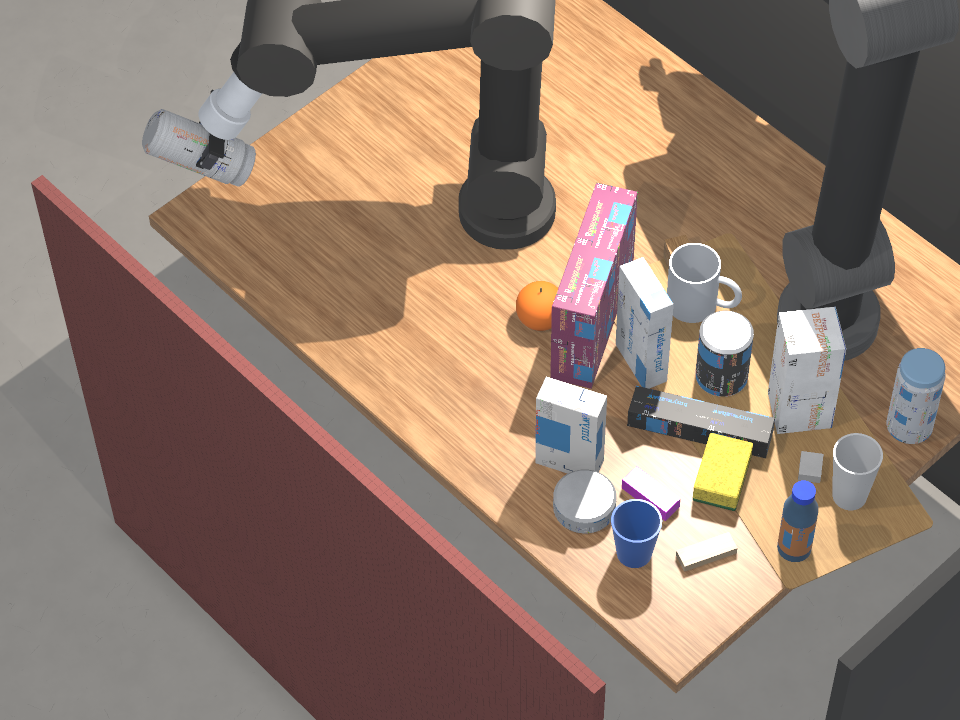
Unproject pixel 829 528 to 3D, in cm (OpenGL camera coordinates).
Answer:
(47.0, -22.7, -340.6)

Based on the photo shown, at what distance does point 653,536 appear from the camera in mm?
3309

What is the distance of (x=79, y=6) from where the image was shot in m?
4.916

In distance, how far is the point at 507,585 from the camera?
4.156 metres

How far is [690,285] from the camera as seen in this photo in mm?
3535

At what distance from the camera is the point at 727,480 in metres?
3.410

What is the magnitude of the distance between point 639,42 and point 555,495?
0.862 m

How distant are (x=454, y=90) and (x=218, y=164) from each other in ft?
1.416

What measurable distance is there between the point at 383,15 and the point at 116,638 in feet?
4.089

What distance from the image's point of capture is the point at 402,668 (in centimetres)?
353.2

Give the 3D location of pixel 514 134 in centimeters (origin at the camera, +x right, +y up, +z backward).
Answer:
(4.8, 31.4, -352.0)

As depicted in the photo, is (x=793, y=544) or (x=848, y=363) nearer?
(x=793, y=544)

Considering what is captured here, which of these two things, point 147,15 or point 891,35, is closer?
point 891,35

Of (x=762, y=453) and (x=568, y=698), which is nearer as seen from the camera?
(x=568, y=698)

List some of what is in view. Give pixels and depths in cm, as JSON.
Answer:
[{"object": "box", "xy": [644, 323], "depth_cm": 342.7}]

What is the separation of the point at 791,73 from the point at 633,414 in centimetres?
68.7

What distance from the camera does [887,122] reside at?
3.159m

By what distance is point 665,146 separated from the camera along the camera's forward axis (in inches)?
149.57
